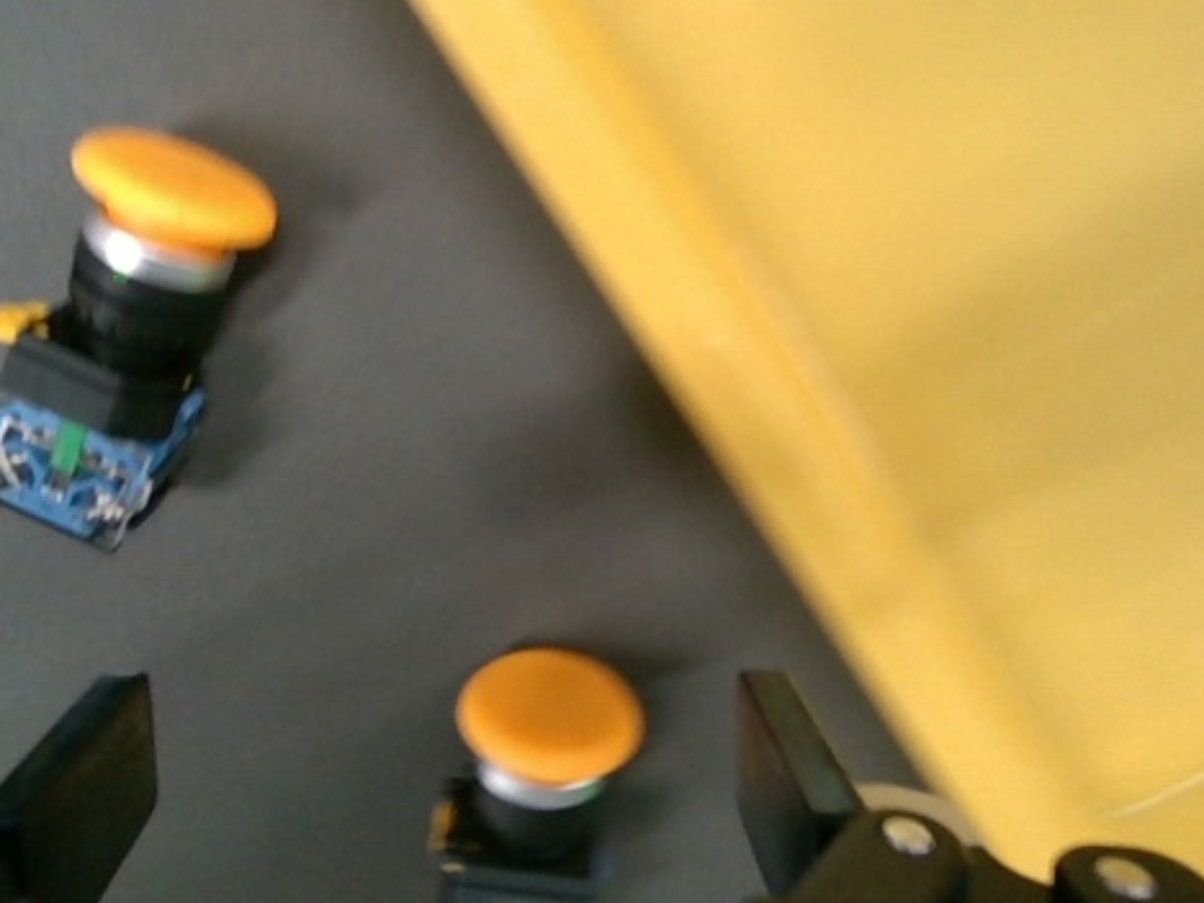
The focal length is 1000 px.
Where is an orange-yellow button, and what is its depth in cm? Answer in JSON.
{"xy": [549, 713], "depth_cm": 22.2}
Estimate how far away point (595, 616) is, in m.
0.237
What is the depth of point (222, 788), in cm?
25.2
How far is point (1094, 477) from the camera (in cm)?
22.1
